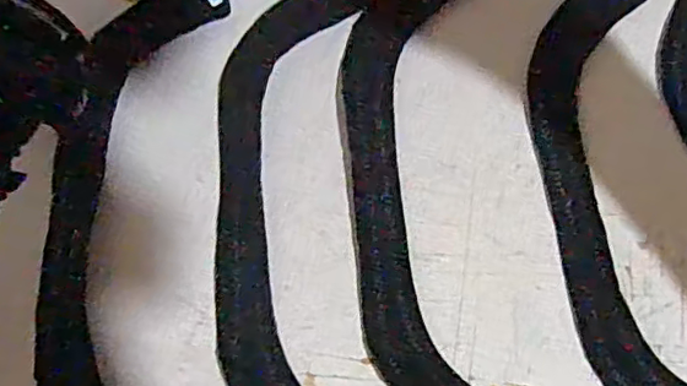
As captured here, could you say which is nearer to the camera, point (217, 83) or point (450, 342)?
point (450, 342)

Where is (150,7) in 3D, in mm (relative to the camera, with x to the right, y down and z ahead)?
(-80, -77, 303)

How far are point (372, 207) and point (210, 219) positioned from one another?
0.06 metres

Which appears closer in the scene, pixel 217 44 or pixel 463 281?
pixel 463 281

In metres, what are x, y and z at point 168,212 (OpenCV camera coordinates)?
(-0.068, 0.008, 0.279)

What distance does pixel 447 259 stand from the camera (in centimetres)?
27.2

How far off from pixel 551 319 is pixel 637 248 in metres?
0.05

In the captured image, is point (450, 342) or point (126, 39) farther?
point (126, 39)

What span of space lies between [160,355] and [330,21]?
0.499ft

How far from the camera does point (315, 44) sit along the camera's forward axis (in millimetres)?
296

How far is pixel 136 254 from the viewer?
0.902 feet

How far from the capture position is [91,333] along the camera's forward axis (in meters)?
0.27

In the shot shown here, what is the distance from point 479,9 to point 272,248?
13.7 cm

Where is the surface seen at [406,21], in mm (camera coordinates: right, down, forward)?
(28, -74, 301)

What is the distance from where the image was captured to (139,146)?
28.5 centimetres

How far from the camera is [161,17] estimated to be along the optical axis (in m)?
0.30

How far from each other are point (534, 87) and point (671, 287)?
3.97 inches

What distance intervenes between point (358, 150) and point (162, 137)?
79 mm

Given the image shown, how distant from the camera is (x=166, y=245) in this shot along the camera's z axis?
10.88 inches

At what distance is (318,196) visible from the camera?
283 mm

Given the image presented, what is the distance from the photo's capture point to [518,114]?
0.948 feet
